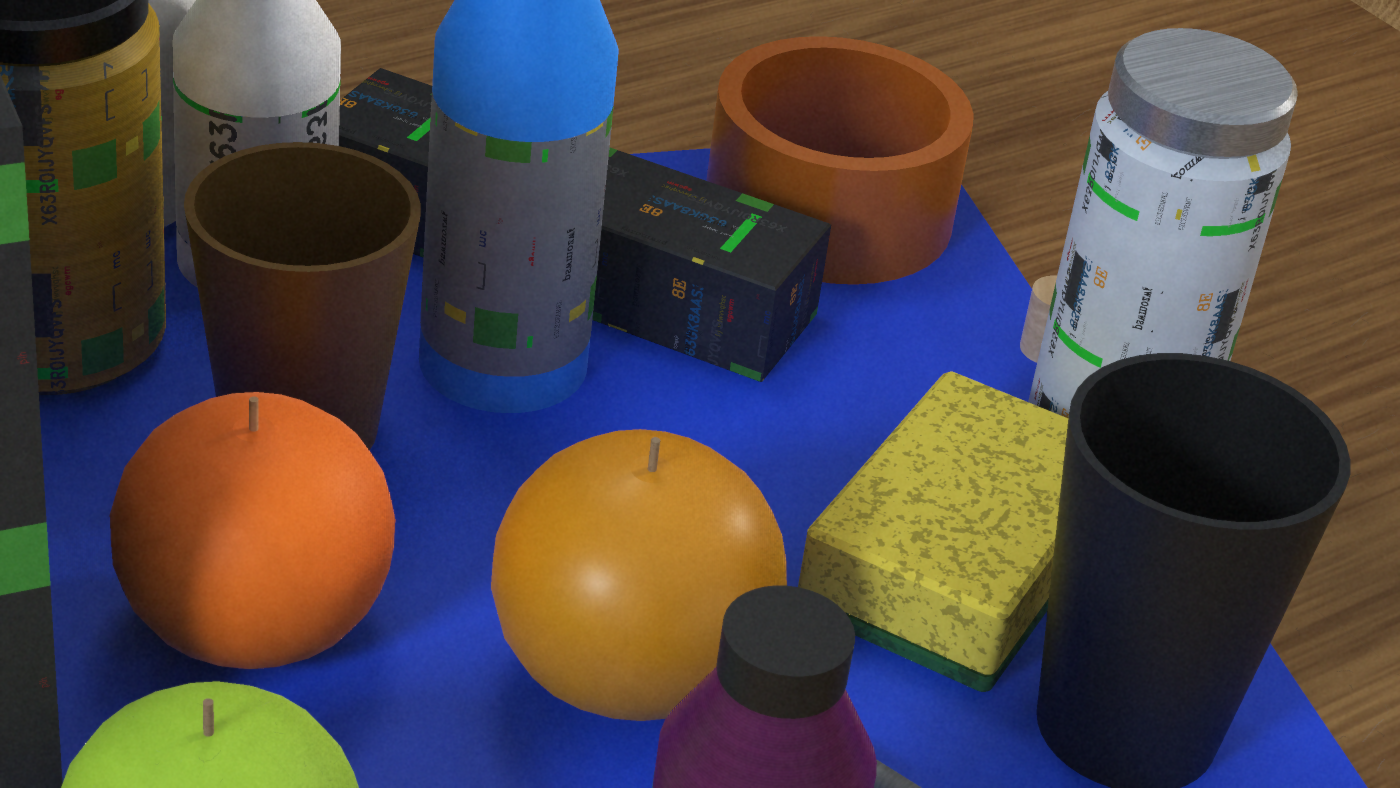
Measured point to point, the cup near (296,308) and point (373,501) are 74 mm apart.
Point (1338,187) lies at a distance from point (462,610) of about 430 mm.
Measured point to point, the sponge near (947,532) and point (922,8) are 386 mm apart.
